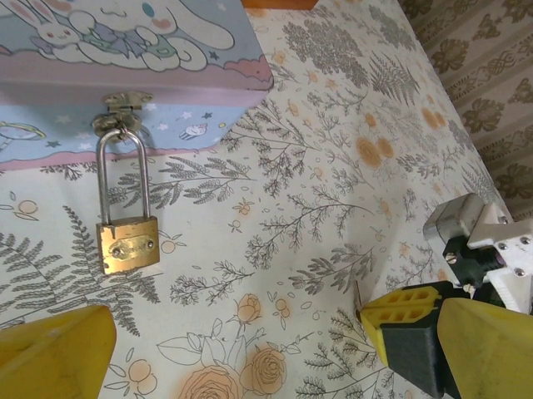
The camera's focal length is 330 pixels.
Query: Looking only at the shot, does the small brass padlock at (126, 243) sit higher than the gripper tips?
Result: yes
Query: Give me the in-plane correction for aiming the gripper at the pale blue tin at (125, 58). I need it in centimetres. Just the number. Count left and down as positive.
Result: 6.4, -6.6
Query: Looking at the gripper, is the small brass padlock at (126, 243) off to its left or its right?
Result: left
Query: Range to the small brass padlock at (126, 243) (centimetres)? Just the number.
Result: 16.5
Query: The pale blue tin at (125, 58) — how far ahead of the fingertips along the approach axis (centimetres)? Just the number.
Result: 8.2
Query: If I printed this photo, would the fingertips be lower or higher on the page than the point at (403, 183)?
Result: lower
